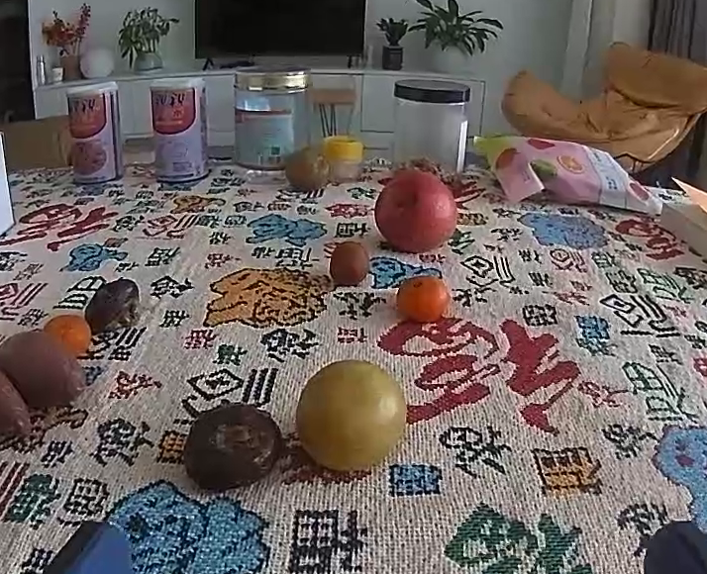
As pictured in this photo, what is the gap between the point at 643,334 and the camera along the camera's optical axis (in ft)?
1.31

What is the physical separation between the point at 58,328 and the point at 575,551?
12.26 inches

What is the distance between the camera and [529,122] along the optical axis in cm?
206.6

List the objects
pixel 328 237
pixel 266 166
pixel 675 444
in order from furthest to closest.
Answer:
pixel 266 166 > pixel 328 237 > pixel 675 444

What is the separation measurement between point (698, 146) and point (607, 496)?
8.510 feet

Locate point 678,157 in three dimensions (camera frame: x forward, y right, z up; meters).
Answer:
(2.364, 1.409, 0.598)

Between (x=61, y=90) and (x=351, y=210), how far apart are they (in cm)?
298.2

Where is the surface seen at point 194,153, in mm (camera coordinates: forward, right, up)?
(683, -185, 157)

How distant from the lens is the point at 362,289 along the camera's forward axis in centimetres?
44.8

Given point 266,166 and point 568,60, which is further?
point 568,60

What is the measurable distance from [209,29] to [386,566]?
3.17m

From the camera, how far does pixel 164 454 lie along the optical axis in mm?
279

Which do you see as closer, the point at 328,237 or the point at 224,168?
the point at 328,237

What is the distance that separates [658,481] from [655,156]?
76.86 inches

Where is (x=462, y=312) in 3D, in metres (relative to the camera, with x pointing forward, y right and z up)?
(0.414, 0.075, -0.017)

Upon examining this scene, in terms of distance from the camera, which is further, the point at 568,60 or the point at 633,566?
the point at 568,60

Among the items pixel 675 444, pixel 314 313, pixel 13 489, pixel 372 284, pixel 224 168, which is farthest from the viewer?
pixel 224 168

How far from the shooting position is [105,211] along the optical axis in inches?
23.81

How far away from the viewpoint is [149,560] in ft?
0.72

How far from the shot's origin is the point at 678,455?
27.9cm

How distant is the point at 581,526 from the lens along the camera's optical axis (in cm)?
23.9

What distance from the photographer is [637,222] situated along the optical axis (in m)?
0.63

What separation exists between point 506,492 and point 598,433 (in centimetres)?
7.4
